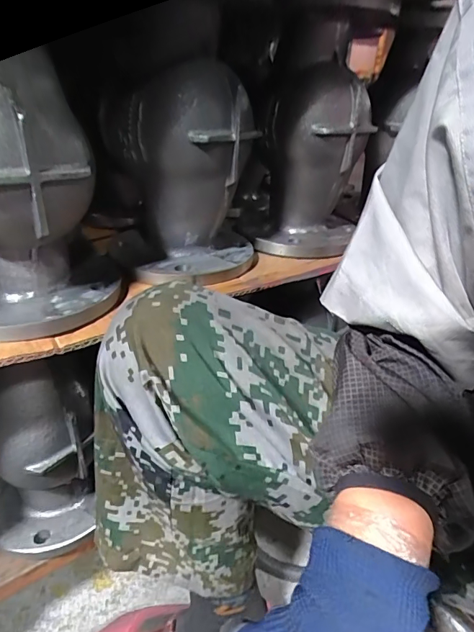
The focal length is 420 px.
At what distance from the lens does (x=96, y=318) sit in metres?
0.375

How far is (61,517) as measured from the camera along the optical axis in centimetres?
49.0

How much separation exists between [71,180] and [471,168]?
0.872ft

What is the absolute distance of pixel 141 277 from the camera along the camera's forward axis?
0.434 m

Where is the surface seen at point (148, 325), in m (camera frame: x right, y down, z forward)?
(-0.063, 0.007, 0.295)

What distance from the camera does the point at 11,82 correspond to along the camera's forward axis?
277mm

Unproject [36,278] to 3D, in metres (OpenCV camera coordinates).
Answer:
(-0.177, -0.033, 0.368)

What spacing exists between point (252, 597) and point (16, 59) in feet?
1.770

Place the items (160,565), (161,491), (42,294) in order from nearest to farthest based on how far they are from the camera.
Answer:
(161,491)
(42,294)
(160,565)

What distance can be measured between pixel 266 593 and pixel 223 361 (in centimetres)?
45.5

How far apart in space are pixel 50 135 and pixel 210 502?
31.0 centimetres

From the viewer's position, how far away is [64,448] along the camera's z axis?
0.429m

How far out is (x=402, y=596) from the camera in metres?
0.198

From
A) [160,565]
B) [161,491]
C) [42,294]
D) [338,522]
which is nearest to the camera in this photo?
[338,522]

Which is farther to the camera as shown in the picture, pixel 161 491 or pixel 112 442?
pixel 112 442

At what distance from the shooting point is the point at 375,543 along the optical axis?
0.686 ft

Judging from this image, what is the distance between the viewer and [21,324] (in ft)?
1.101

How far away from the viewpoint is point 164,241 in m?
0.463

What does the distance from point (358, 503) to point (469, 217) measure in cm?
16.0

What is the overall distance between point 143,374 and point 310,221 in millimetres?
347

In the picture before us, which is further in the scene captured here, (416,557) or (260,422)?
(260,422)

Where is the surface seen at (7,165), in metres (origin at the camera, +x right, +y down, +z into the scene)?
(-0.158, -0.104, 0.286)
